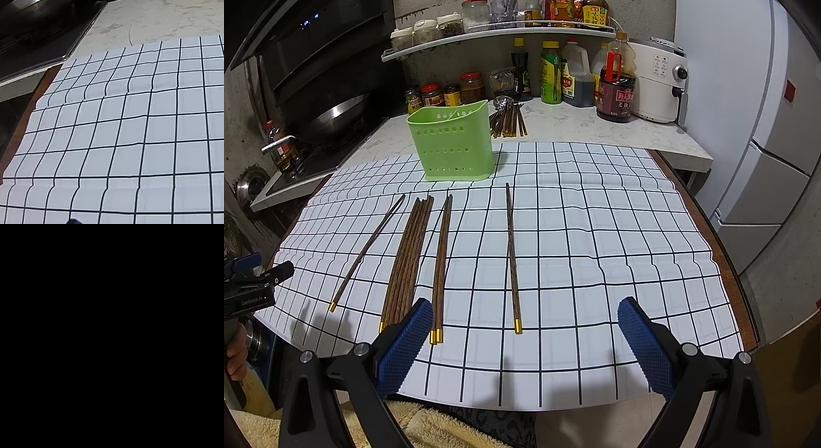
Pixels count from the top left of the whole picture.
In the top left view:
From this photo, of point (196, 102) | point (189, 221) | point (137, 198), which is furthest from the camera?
point (196, 102)

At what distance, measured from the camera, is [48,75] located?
556mm

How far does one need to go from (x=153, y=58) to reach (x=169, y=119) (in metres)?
0.17

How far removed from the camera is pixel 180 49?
0.44 meters

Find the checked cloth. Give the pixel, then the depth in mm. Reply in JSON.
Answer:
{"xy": [143, 142], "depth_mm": 302}

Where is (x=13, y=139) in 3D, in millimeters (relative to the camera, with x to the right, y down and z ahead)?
(-189, 43, 425)

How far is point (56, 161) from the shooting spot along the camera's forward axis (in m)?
0.34

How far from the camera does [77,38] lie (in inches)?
25.45

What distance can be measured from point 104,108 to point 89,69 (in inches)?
5.94

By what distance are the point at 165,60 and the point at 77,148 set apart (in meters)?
0.22

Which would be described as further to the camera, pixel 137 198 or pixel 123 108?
pixel 123 108

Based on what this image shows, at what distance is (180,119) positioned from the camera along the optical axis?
309 mm

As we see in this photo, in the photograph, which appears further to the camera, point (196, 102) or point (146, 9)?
point (146, 9)

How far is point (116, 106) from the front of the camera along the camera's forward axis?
0.37 metres

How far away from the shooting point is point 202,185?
23.0 cm

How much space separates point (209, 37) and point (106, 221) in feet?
1.29

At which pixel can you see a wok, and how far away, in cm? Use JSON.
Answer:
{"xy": [41, 1], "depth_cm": 62.3}

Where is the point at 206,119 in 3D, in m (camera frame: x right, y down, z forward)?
(0.122, 0.007, 0.294)

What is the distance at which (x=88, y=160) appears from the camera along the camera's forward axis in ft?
1.03
